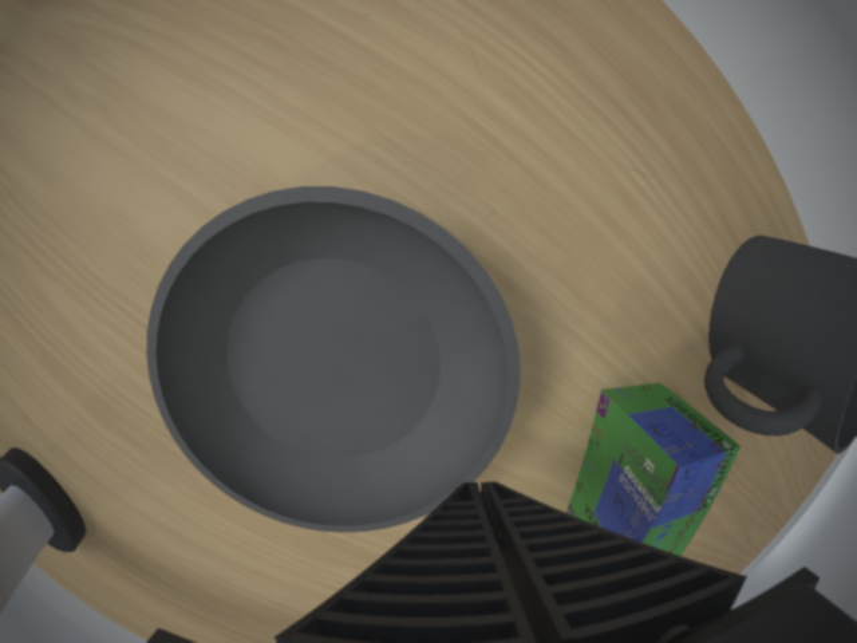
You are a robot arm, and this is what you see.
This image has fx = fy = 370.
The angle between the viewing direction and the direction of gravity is 19 degrees.
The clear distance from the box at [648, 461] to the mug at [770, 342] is 5 millimetres.
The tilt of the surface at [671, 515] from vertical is 90 degrees.
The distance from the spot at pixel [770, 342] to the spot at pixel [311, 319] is 193 millimetres.
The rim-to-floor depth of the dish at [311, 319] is 23 millimetres.
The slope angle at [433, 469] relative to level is 49 degrees.
